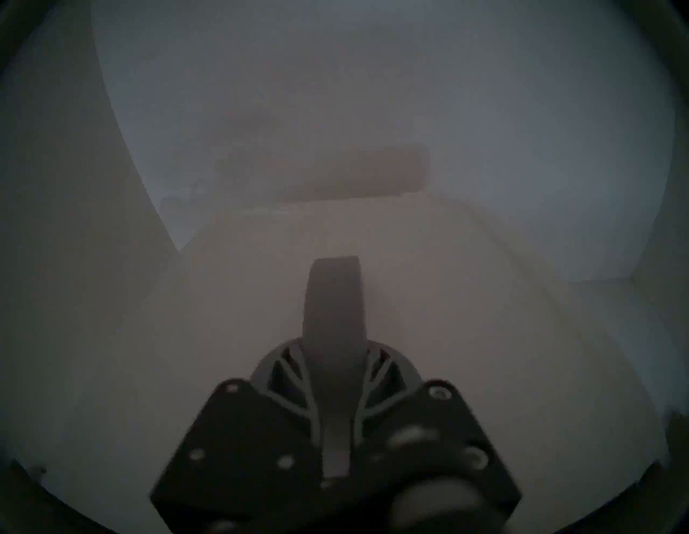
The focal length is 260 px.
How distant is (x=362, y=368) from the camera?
0.09m

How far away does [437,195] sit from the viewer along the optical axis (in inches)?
15.57

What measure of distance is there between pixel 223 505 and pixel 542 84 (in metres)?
0.47

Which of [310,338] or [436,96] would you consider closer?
[310,338]

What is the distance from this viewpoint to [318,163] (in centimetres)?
38.7

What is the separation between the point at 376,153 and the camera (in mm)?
368

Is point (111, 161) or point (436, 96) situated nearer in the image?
point (436, 96)

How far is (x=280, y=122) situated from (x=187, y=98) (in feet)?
0.48

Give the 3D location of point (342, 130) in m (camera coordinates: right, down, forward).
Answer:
(0.003, -0.184, 0.354)

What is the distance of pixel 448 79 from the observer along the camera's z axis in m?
0.30

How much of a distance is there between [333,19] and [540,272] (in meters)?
0.53

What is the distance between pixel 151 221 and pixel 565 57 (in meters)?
0.71

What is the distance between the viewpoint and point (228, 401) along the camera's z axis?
0.07 meters

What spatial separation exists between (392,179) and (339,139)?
9.7 cm

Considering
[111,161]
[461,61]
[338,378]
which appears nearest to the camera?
[338,378]

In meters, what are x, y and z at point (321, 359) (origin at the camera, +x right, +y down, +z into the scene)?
(-0.007, 0.035, 0.095)

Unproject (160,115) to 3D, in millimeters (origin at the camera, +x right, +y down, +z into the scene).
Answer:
(-280, -230, 357)

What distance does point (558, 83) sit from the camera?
0.895 ft

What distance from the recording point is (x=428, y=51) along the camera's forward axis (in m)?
0.28

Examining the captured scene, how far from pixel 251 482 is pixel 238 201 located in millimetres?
450

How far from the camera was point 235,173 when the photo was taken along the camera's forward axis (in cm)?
40.8

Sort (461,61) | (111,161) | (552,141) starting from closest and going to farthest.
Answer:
(461,61) → (552,141) → (111,161)

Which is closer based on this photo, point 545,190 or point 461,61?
point 461,61
